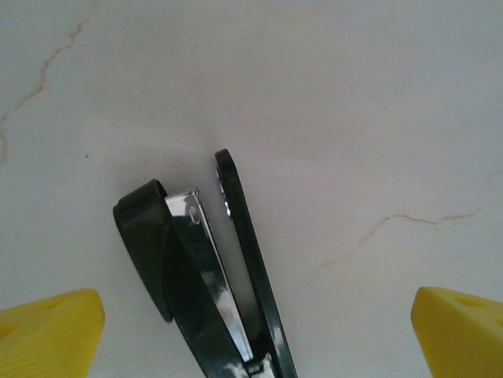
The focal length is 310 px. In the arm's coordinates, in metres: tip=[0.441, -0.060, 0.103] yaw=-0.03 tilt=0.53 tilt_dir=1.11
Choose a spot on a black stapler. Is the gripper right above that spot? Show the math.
Black stapler: pixel (197, 268)
Where the gripper would land: (227, 263)
Offset right in the picture ≈ -0.015 m
Offset up in the picture ≈ -0.001 m
Picture right, in the arm's axes = (cos(yaw), sin(yaw)) = (cos(-0.03), sin(-0.03)) = (1.000, -0.030)
Picture up, in the arm's axes = (-sin(yaw), cos(yaw)) = (0.030, 1.000)
Move = offset right × picture right + offset up × picture up = -0.015 × (1.000, -0.030) + (-0.001) × (0.030, 1.000) = (-0.015, -0.001) m
New position = tip + move = (0.441, -0.060) + (-0.015, -0.001) = (0.426, -0.061) m
Length of the move = √((-0.015)² + (-0.001)²) = 0.015 m
Lined up (within 0.02 m)? 0.015 < 0.02, so yes
